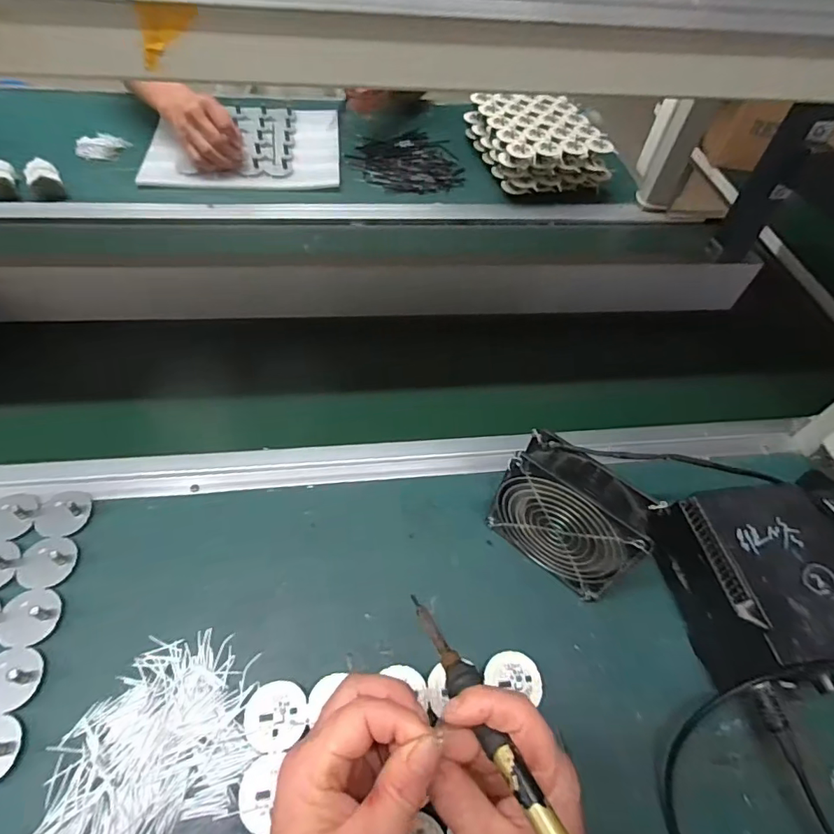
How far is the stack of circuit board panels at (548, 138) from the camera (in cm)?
85.6
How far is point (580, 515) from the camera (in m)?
0.400
